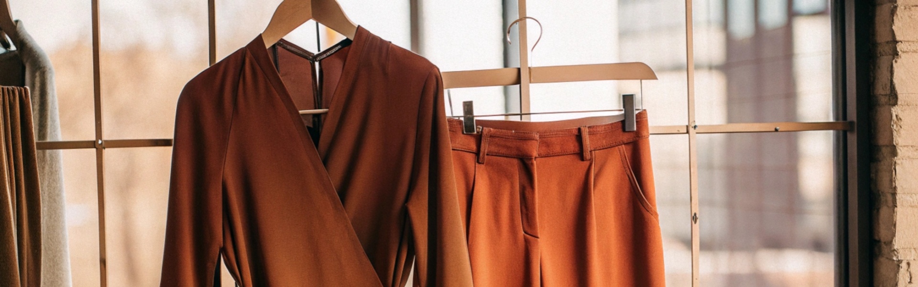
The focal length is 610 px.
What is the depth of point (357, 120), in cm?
98.5
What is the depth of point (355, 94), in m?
0.984
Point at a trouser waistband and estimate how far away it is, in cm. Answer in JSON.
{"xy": [546, 136], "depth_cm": 106.0}
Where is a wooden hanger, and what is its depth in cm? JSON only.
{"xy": [550, 77], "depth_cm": 112.4}
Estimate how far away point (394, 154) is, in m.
0.985
